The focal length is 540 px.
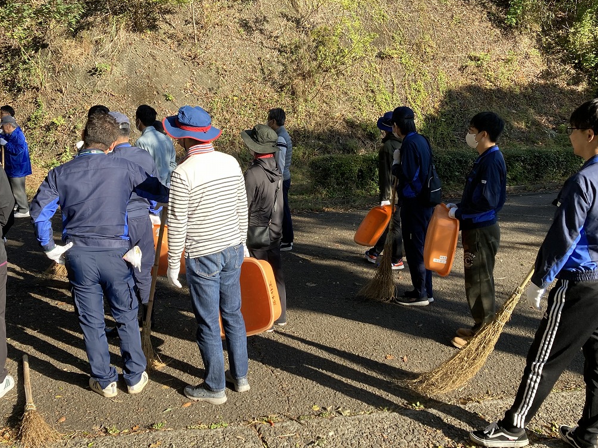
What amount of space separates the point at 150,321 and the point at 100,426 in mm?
1015

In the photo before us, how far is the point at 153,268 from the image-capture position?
4265 mm

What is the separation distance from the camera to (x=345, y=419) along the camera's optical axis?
12.2ft

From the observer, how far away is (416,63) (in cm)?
1592

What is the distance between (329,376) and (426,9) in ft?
51.6

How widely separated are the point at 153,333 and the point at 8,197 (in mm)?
1823

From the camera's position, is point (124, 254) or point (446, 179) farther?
point (446, 179)

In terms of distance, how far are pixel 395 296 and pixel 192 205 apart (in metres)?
3.00

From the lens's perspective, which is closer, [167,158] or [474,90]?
[167,158]

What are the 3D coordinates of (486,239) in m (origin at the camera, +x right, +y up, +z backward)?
(1.56, -0.12, -4.56)

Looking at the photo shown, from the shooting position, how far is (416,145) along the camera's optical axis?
17.6 feet

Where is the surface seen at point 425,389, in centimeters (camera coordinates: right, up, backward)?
(93, -121, -404)

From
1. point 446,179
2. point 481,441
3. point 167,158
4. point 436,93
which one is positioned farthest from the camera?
point 436,93

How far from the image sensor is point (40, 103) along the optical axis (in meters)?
12.5

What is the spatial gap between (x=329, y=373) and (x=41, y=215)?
7.98 feet

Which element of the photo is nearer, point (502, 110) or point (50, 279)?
point (50, 279)

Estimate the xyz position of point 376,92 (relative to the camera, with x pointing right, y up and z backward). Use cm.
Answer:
(215, 364, -1495)

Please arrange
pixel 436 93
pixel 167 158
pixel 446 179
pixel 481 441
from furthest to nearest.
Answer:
pixel 436 93 > pixel 446 179 > pixel 167 158 > pixel 481 441

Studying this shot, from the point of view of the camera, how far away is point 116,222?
3.67 m

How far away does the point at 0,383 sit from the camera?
385 cm

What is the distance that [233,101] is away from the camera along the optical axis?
13.4 meters

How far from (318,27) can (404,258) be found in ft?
31.1

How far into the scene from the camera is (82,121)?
12.3 meters
